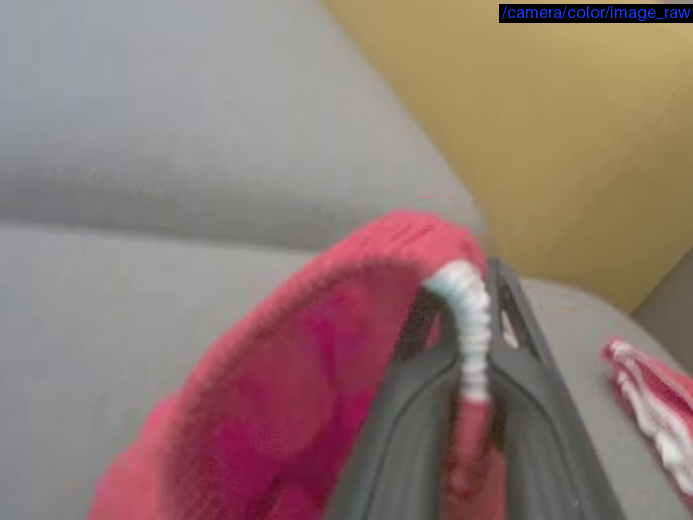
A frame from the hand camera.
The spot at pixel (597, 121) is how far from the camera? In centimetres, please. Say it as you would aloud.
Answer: Sixty-four centimetres
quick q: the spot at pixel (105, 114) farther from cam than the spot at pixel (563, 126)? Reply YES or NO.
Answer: NO
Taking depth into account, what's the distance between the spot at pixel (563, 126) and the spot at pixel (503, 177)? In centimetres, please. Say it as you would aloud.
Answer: Eleven centimetres
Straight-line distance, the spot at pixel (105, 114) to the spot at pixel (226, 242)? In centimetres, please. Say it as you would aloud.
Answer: Fourteen centimetres
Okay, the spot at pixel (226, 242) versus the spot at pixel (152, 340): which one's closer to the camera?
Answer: The spot at pixel (152, 340)
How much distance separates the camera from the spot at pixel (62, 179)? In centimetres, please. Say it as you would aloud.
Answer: Forty-six centimetres
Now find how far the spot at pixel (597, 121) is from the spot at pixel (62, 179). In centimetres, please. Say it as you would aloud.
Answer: Fifty-six centimetres
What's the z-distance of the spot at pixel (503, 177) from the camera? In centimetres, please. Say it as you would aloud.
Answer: Seventy-six centimetres
